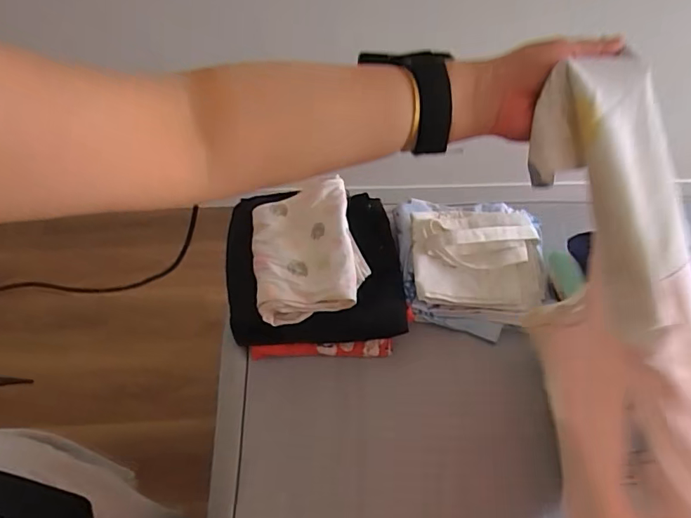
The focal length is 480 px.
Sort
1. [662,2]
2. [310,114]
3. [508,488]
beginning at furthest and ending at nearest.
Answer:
1. [662,2]
2. [508,488]
3. [310,114]

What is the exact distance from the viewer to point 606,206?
1.026 feet

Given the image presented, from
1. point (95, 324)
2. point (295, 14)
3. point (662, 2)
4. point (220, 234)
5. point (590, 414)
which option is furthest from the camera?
point (220, 234)

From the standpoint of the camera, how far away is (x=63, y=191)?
244 millimetres

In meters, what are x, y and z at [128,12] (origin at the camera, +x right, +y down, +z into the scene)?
(-0.125, -0.141, 0.275)

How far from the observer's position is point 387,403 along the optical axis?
0.693 meters

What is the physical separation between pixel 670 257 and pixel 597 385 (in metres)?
0.247

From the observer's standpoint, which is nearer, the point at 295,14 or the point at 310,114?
the point at 310,114

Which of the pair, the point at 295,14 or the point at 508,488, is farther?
the point at 508,488

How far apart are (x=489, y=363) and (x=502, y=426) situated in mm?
92

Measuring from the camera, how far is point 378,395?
0.699m

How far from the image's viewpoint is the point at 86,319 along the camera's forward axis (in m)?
1.374

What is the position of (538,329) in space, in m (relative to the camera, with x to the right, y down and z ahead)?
(0.266, 0.097, 0.662)

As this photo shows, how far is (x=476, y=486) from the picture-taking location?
628 millimetres

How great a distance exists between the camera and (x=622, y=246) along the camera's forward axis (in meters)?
0.297

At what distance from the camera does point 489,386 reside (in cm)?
71.1

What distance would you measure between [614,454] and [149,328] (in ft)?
4.008

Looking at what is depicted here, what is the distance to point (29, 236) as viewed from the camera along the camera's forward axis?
1.469 metres

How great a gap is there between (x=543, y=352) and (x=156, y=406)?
39.50 inches

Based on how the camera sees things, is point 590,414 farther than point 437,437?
No

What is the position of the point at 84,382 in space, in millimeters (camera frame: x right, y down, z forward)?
(-686, 326, 1265)

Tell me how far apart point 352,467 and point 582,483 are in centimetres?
27.9

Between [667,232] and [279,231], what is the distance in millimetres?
539
